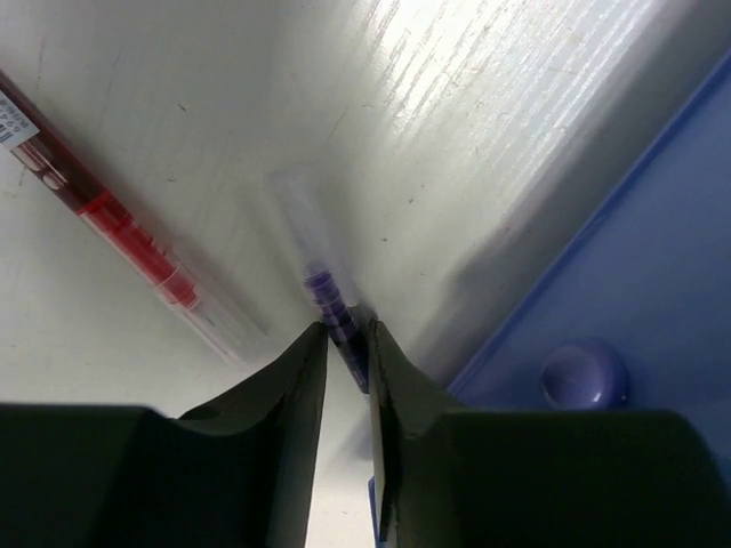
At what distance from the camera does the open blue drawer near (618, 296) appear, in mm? Looks like 108 mm.
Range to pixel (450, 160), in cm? That's 11.7 cm.
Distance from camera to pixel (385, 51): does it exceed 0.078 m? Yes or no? yes
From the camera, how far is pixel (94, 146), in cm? Approximately 10.8 cm.
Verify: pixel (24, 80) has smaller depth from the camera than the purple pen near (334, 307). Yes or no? yes
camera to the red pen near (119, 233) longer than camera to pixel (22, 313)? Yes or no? no
